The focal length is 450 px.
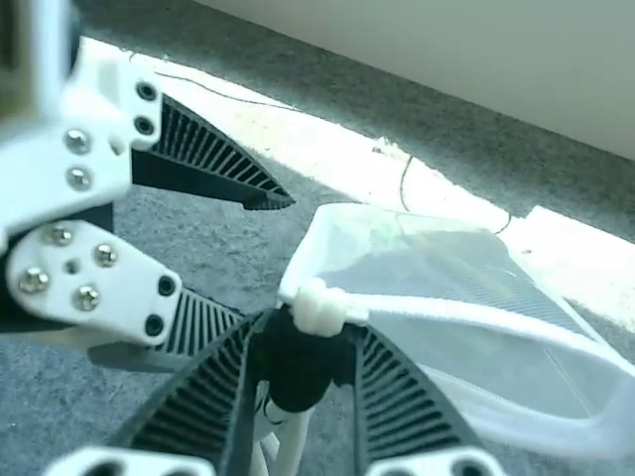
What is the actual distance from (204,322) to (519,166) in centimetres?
36.4

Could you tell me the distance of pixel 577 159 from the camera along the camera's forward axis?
0.428m

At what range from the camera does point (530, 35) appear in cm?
40.9

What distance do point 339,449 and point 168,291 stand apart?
6.35 inches

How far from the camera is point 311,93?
45.3 centimetres

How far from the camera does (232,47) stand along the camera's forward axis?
49.4 cm

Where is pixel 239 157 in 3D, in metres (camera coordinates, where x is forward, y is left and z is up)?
(0.160, 0.032, 0.029)

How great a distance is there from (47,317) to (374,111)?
393mm

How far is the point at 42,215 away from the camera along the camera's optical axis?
9.2 centimetres

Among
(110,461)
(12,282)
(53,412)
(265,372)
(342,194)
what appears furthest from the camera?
(342,194)

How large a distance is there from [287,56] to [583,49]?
29.1 cm

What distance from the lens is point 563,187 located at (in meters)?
0.399

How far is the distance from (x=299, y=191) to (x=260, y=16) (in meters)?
0.282

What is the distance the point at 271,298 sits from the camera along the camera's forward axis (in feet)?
0.961

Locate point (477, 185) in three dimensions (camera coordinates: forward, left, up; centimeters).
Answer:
(38.8, -12.9, 4.6)

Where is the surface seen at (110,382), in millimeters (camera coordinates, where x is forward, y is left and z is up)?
(248, 121, -79)

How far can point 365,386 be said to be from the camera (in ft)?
0.302

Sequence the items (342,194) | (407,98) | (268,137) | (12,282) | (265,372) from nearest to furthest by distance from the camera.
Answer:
1. (12,282)
2. (265,372)
3. (342,194)
4. (268,137)
5. (407,98)

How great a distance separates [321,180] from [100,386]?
8.51 inches

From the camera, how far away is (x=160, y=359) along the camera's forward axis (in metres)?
0.116

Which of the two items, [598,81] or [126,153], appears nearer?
[126,153]

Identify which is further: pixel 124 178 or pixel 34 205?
pixel 124 178
